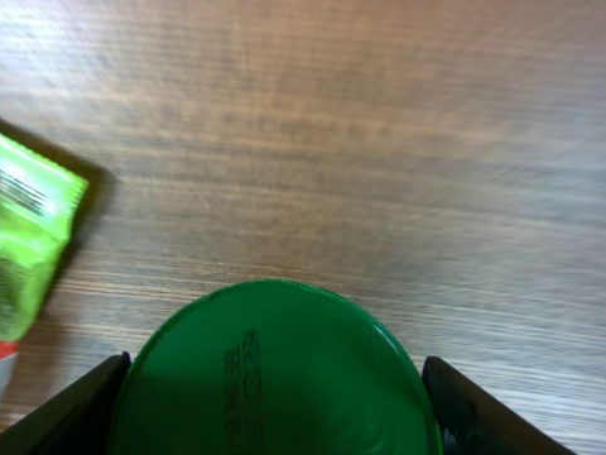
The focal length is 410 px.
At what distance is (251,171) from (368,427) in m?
0.097

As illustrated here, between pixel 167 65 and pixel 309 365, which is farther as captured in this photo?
pixel 167 65

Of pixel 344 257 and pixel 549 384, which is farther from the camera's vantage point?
pixel 549 384

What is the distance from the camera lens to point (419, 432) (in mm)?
75

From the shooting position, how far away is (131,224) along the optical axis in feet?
0.497

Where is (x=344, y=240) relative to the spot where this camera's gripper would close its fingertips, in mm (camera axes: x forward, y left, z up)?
(62, -21, 30)

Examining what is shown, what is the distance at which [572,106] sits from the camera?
144 millimetres

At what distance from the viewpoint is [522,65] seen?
5.45 inches

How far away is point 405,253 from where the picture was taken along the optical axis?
0.159 m

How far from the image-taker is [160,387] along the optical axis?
73 mm

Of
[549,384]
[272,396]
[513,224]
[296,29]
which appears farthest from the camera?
[549,384]

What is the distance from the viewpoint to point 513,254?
0.529 feet

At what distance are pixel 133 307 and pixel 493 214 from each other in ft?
0.475

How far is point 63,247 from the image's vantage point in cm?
15.4

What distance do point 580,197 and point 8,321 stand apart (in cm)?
22.3

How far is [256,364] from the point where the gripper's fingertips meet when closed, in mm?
21

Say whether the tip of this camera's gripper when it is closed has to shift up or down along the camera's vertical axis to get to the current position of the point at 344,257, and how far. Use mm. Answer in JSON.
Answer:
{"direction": "up", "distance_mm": 23}

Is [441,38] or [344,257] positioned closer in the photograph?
[441,38]

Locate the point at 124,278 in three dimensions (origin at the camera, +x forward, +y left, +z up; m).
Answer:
(0.159, 0.071, -0.020)

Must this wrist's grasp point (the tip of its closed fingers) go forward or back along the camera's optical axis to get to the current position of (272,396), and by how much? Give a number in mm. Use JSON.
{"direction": "back", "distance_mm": 21}

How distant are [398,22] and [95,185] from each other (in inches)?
4.69

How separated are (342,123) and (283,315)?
0.084 metres

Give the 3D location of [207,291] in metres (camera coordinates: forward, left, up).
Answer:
(0.162, 0.038, -0.026)

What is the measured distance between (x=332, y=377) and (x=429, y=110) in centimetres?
10.2

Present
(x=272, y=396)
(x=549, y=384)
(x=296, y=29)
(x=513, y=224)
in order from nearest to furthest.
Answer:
1. (x=272, y=396)
2. (x=296, y=29)
3. (x=513, y=224)
4. (x=549, y=384)

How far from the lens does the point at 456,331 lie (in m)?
0.172

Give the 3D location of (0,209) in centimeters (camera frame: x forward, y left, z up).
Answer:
(13.8, 10.8, 0.6)
